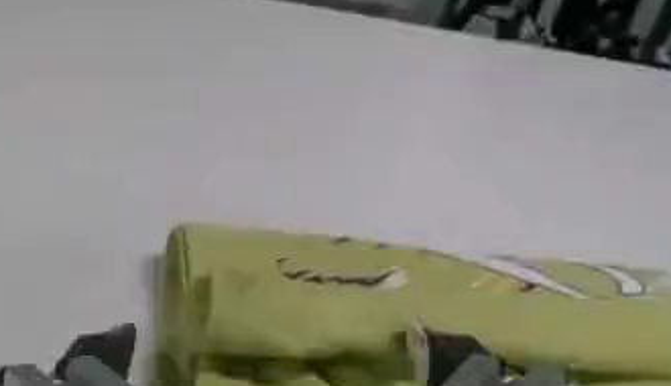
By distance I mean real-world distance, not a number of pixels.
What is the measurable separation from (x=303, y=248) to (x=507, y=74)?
0.363 m

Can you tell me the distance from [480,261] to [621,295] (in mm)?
62

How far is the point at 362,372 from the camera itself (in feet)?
0.797

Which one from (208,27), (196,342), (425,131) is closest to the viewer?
(196,342)

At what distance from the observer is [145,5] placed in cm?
53.8

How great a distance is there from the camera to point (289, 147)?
1.263ft

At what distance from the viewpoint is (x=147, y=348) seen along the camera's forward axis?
23.0 cm

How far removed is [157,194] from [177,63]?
16.7cm

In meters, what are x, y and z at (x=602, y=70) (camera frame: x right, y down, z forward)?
(0.245, -0.115, 0.665)

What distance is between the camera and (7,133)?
32.5 cm

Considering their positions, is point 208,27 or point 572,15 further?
point 572,15

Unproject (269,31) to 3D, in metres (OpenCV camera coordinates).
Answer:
(-0.056, -0.133, 0.549)

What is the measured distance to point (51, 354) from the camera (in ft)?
0.712

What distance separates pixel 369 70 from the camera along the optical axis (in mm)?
522

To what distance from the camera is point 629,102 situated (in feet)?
1.967

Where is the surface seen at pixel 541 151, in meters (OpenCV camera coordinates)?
(0.133, -0.028, 0.468)

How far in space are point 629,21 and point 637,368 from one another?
1151 mm

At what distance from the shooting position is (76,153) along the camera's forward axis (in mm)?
326

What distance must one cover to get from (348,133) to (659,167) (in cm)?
22.2

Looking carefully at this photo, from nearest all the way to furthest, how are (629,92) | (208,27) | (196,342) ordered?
(196,342) < (208,27) < (629,92)

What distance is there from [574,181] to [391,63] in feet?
0.582

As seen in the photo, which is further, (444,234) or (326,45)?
(326,45)

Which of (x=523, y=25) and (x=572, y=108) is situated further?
(x=523, y=25)
